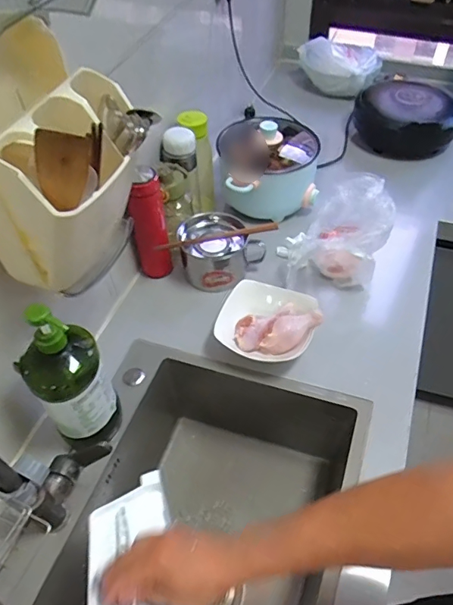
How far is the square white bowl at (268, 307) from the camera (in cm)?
84.9
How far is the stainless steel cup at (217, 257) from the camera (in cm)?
93.2
